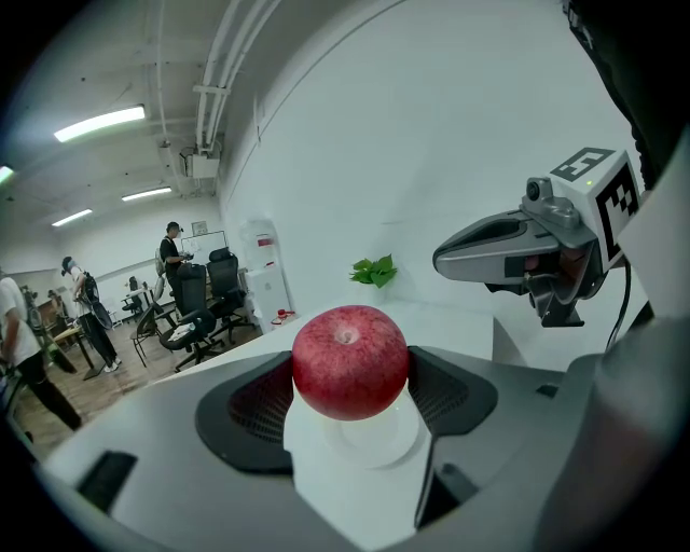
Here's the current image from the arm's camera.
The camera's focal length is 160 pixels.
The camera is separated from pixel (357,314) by 9.2cm.
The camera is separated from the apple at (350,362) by 6.5cm.
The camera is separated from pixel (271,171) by 118.4cm.
